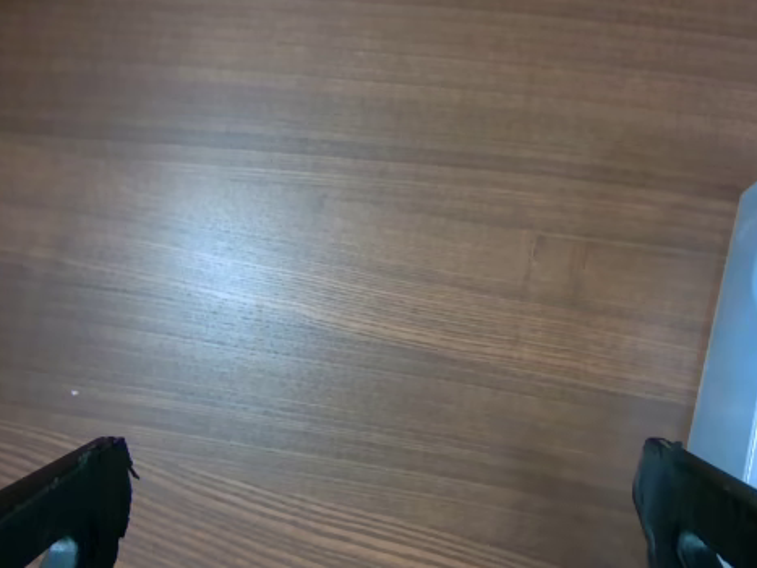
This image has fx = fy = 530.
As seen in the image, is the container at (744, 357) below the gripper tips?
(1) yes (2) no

2

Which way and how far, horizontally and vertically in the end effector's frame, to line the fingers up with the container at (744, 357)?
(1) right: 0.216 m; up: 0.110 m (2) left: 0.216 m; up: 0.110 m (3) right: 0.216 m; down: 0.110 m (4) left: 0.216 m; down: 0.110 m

3

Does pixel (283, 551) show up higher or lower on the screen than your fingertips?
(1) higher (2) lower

2

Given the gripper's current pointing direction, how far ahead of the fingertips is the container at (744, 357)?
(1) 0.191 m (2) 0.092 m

1

